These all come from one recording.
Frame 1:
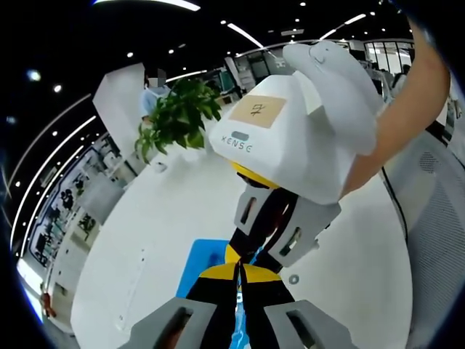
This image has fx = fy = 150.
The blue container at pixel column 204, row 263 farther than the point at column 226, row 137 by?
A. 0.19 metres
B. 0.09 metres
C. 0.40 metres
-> A.
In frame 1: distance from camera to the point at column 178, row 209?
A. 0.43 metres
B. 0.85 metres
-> A.
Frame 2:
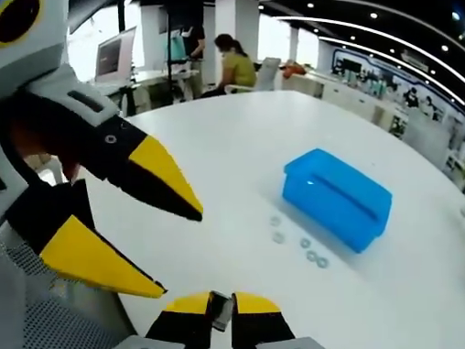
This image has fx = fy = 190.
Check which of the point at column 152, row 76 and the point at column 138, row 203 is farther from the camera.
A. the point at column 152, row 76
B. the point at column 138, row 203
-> A.
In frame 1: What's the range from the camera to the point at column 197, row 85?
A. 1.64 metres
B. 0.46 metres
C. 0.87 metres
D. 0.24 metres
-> B.
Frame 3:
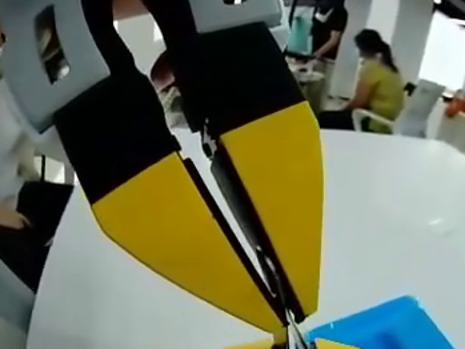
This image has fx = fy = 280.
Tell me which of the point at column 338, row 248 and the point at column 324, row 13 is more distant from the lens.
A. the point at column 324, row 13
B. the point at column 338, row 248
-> A.
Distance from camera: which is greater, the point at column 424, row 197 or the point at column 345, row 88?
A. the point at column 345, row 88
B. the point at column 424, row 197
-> A.
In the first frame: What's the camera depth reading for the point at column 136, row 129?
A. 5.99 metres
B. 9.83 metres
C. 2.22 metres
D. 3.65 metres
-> C.
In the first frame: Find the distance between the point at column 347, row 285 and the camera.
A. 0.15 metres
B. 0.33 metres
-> A.
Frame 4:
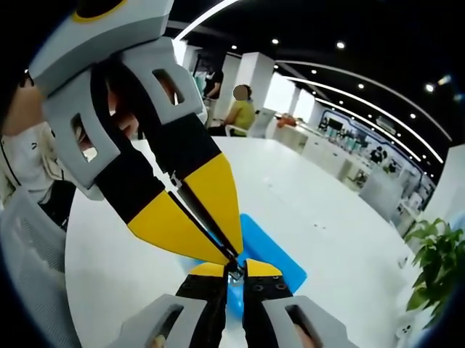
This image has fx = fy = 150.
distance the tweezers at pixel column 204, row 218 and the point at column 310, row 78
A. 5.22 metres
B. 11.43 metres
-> A.
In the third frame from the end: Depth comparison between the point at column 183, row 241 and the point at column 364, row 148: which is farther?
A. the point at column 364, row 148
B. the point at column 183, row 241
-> A.
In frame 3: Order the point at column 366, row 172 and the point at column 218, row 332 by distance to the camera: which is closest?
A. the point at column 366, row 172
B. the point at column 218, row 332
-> B.
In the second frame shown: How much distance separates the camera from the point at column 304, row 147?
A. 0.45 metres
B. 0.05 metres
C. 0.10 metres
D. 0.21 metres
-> A.
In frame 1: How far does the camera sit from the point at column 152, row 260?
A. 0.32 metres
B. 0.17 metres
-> A.
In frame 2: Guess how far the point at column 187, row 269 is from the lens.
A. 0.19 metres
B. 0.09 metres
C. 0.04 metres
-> A.
